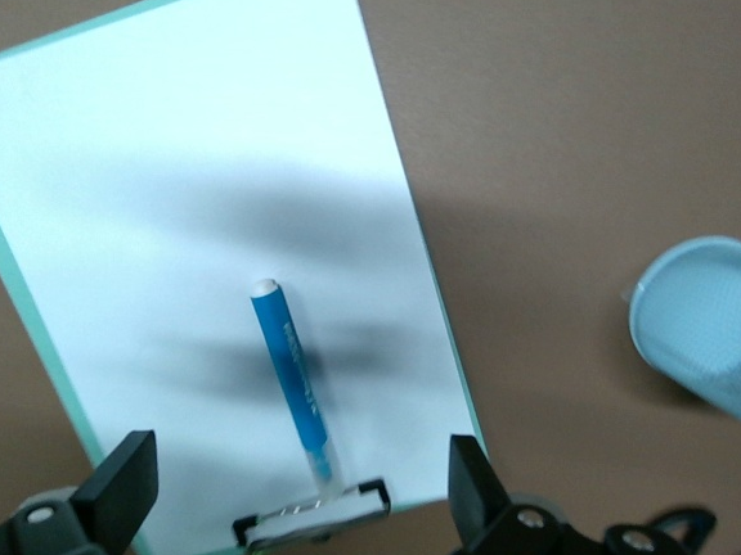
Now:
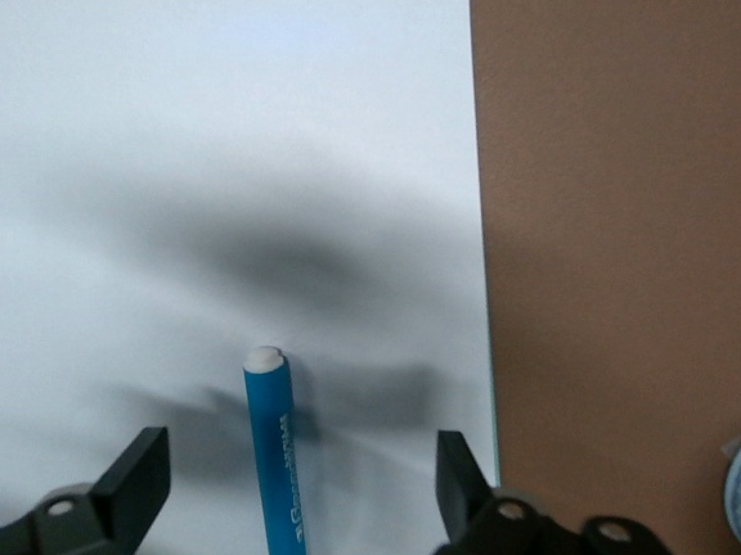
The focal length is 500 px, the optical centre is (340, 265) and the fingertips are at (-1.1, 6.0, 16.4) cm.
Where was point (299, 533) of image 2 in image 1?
[314, 410]
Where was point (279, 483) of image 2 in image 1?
[293, 376]
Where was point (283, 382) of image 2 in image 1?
[280, 301]
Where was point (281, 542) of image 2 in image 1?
[304, 421]
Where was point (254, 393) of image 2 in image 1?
[261, 312]
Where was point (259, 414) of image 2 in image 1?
[268, 327]
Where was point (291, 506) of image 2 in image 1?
[304, 390]
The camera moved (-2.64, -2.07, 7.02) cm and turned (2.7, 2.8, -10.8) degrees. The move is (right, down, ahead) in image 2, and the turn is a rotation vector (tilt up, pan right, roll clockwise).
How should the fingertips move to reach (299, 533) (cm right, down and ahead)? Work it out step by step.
In image 1: (314, 410)
Lens distortion: small
With the camera's turn undone = (314, 410) rotated by (-2.7, -2.8, 10.8) degrees = (259, 427)
Disparity in y = 427 − 533 = -106 px
Pixels from centre = 427 − 265 = 162 px
Depth = (focal length × move down − pixels from centre × move ahead) ÷ disparity = (500 × (-2.07) − 162 × 7.02) ÷ (-106) = (-1035 − 1137.24) ÷ (-106) = -2172.24 ÷ (-106) = 20.5 cm
Right of the camera ≈ -1.7 cm
Down from the camera ≈ 11.1 cm
From the fingertips = (right, down, depth) − fingertips = (-1.7, 11.1, 20.5) − (-1.1, 6.0, 16.4) = (-0.6, 5.1, 4.1) cm
Would the fingertips close on that exact spot? no
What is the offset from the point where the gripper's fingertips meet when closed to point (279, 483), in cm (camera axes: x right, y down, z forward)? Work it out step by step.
In image 1: (293, 376)
Lens distortion: small
With the camera's turn undone = (293, 376) rotated by (-2.7, -2.8, 10.8) degrees = (245, 388)
Disparity in y = 388 − 483 = -95 px
Pixels from centre = 388 − 265 = 123 px
Depth = (focal length × move down − pixels from centre × move ahead) ÷ disparity = (500 × (-2.07) − 123 × 7.02) ÷ (-95) = (-1035 − 863.46) ÷ (-95) = -1898.46 ÷ (-95) = 20.0 cm
Right of the camera = (x − centre x) × depth ÷ focal length = (279 − 340) × 20.0 ÷ 500 = -2.4 cm
Down from the camera = (y − centre y) × depth ÷ focal length = (483 − 265) × 20.0 ÷ 500 = 8.7 cm
From the fingertips = (right, down, depth) − fingertips = (-2.4, 8.7, 20.0) − (-1.1, 6.0, 16.4) = (-1.3, 2.7, 3.6) cm
Would the fingertips close on that exact spot? no
